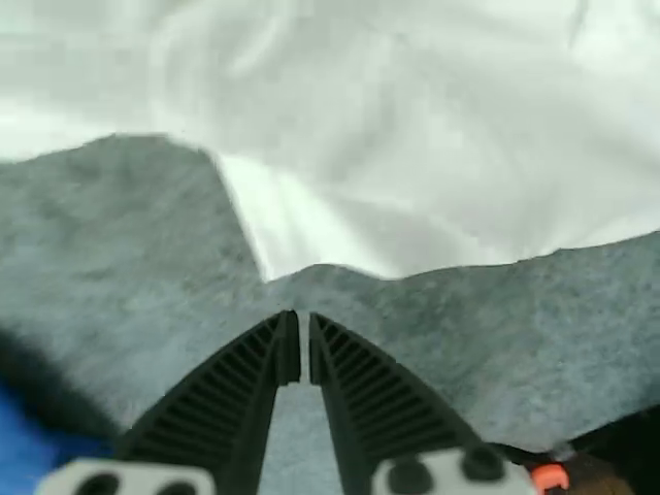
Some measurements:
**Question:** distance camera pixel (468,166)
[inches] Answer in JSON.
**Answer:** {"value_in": 6.3}

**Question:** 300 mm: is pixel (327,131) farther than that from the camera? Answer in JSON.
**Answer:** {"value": false}

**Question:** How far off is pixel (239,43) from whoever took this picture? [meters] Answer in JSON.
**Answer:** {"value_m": 0.132}

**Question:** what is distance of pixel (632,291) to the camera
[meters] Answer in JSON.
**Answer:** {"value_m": 0.198}

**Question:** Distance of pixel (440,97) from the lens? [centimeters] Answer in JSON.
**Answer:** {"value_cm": 14.5}

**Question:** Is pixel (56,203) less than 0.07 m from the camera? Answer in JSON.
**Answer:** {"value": false}

